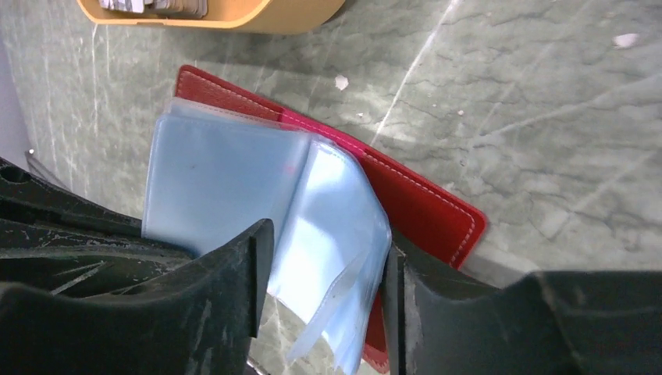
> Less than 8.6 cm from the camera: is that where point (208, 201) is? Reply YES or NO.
NO
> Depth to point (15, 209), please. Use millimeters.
approximately 132 mm
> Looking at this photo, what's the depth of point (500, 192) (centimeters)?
approximately 12.2 cm
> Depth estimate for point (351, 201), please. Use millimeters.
approximately 145 mm
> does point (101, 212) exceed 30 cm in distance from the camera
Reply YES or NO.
NO
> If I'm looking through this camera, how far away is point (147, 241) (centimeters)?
approximately 14.6 cm
